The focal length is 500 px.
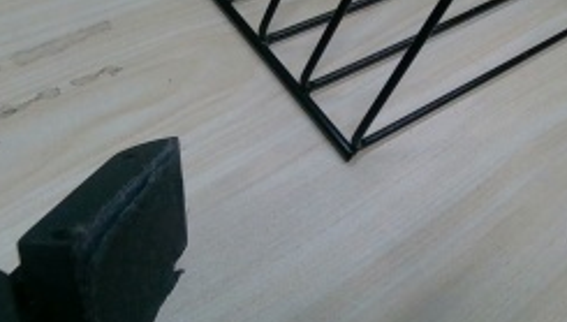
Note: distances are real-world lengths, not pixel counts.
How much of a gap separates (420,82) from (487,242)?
0.072m

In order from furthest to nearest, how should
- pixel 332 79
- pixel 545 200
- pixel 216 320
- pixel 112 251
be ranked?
pixel 332 79, pixel 545 200, pixel 216 320, pixel 112 251

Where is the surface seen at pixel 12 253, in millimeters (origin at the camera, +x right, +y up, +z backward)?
(-81, -27, -160)

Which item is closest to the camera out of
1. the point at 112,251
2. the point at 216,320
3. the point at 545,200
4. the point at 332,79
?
the point at 112,251

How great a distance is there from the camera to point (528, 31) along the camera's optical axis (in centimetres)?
22.1

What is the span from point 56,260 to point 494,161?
0.157 metres

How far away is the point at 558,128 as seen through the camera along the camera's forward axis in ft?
0.621

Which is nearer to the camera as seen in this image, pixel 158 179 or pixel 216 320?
pixel 158 179

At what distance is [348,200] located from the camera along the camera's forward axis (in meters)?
0.171

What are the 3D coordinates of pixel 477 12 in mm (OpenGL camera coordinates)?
(92, 70, -225)

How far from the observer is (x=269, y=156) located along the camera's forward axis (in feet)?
0.593

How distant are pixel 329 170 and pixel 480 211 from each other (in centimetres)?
5.4

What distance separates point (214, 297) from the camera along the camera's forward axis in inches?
6.01

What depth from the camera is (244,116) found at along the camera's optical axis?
19.0cm

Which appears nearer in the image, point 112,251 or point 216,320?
point 112,251

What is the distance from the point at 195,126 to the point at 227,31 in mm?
52

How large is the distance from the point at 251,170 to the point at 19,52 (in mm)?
108

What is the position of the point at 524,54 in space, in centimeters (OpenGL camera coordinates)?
(10.7, 4.7, -21.0)

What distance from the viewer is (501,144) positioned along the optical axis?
7.27 inches

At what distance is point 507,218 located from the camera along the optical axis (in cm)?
16.7

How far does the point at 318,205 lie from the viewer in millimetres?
170

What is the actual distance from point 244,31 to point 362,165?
3.13 inches

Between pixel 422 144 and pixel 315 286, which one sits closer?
pixel 315 286
